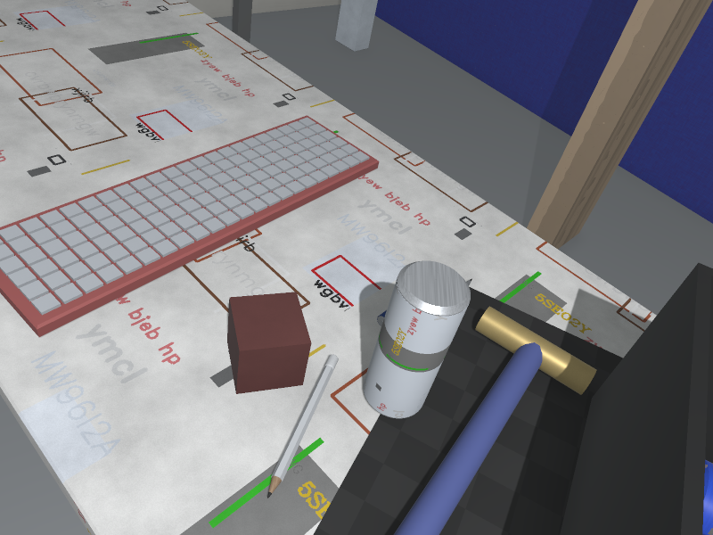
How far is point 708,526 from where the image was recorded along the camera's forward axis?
1.323 ft

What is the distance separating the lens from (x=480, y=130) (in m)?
2.680

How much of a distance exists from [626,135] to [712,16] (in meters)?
0.798

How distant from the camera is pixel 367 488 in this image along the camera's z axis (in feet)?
1.413

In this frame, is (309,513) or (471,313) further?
(471,313)

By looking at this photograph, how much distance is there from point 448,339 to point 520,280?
251 millimetres

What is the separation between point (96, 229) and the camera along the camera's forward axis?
0.551m

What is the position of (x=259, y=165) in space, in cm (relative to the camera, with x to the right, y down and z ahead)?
(-11.2, -11.8, 67.6)

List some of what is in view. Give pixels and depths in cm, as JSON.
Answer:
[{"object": "hammer", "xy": [491, 417], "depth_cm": 46.6}, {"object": "can", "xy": [414, 337], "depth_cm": 40.8}]

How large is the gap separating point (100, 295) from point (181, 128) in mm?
306

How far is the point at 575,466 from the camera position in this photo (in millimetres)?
477

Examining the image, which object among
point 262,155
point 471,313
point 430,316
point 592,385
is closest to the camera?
point 430,316

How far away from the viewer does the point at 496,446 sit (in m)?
0.478

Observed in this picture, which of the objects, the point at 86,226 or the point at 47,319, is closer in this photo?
the point at 47,319

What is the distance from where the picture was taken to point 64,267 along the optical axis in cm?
51.2

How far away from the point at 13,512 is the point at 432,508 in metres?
1.088

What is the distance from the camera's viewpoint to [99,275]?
1.678 feet

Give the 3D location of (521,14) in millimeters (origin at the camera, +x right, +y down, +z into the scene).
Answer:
(789, -1206, 2789)
